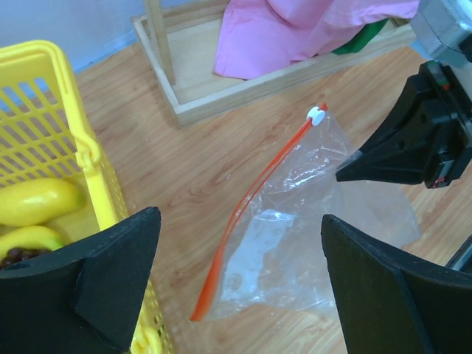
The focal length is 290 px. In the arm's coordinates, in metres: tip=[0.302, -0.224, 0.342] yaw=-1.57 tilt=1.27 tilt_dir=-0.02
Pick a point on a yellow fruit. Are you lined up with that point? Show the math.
Yellow fruit: pixel (33, 202)
Spot straight below the gripper: (229, 272)
Error right in the image ≈ -0.284 m
Error up in the image ≈ 0.081 m
Image right, in the arm's axes = (cos(yaw), sin(yaw)) = (cos(-1.57), sin(-1.57)) = (0.001, -1.000)
Image up, in the arm's axes = (-sin(yaw), cos(yaw)) = (1.000, 0.001)
Move = error right × image right + error up × image up = -0.284 × (0.001, -1.000) + 0.081 × (1.000, 0.001) = (0.081, 0.284) m
Goal = tip + move = (0.302, -0.224) + (0.081, 0.284) = (0.383, 0.060) m
Length of the move = √(0.081² + 0.284²) = 0.295 m
Lined up (within 0.02 m)? 0.295 ≥ 0.02, so no
